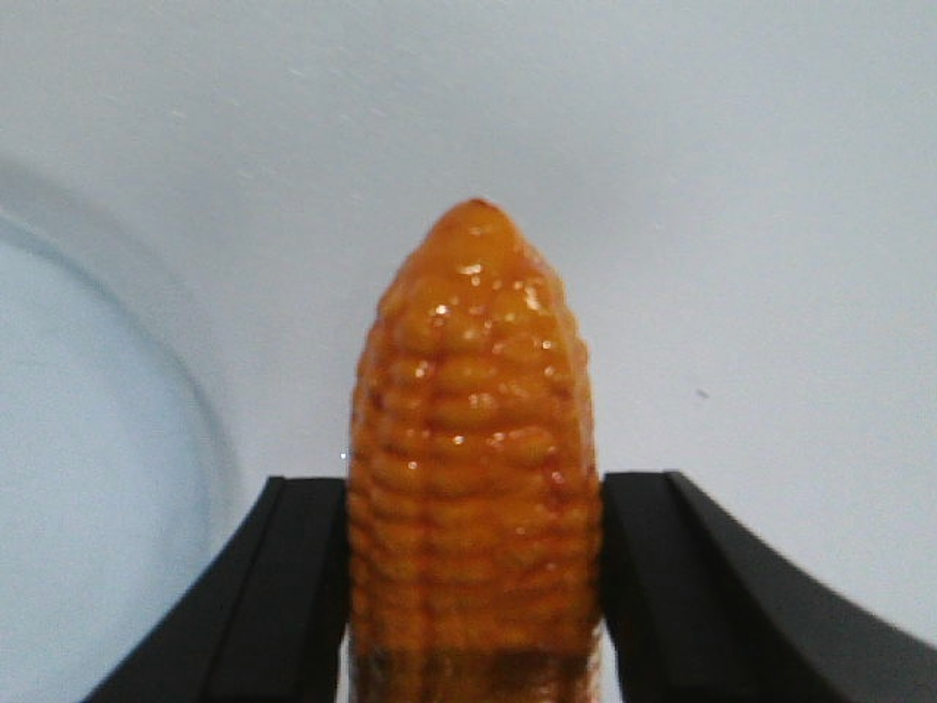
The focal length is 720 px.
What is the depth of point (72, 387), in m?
0.217
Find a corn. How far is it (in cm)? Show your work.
Position in the image: (476, 508)
Opposite edges: (352, 451), (592, 451)
Size in pixels = 592 - 352 = 240 px
Real size ≈ 3.4 cm
Depth = focal length × real size / size in pixels = 720 × 3.4 / 240 = 10.2 cm
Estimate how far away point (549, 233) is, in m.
0.221
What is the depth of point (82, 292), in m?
0.214
